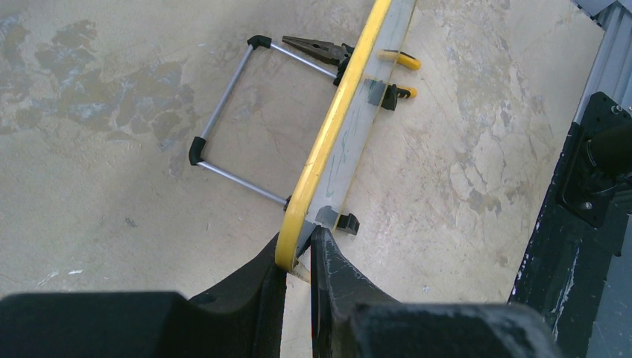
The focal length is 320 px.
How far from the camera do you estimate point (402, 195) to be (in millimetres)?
347

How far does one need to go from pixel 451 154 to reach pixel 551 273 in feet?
0.609

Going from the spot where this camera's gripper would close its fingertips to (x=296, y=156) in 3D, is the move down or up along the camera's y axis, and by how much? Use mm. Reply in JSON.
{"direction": "up", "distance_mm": 50}

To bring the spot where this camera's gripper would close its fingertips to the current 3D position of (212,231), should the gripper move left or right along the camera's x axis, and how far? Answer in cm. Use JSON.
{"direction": "left", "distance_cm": 8.9}

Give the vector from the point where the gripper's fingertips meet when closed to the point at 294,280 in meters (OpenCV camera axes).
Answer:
(-0.017, 0.068, 0.150)

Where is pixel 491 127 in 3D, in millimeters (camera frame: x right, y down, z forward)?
(216, -69, 404)

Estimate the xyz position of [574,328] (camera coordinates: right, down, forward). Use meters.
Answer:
(0.292, 0.169, 0.365)

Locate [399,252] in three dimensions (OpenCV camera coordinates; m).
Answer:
(0.082, 0.073, 0.333)

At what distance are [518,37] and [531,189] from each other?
0.223 metres

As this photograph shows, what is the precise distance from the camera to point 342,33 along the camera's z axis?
0.371 m

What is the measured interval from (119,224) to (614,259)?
0.564m

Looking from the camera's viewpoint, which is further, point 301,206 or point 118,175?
point 118,175

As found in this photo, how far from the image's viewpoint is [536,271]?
37.3 cm

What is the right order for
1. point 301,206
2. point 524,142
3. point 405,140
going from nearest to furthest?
1. point 301,206
2. point 405,140
3. point 524,142

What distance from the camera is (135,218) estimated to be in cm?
27.2

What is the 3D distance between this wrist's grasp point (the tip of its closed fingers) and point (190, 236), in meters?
0.172

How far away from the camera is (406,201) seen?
34.8 centimetres

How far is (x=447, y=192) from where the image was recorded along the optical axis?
0.365m

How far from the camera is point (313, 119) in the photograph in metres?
0.338

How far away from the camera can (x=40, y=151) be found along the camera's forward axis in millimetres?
263

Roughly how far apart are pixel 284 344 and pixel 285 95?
24.1cm

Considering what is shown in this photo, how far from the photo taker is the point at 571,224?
400 mm

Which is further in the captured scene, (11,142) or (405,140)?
(405,140)

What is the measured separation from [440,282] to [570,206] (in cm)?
21.4

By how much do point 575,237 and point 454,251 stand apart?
178 mm

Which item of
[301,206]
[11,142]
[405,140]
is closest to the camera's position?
[301,206]

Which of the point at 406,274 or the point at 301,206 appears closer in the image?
the point at 301,206
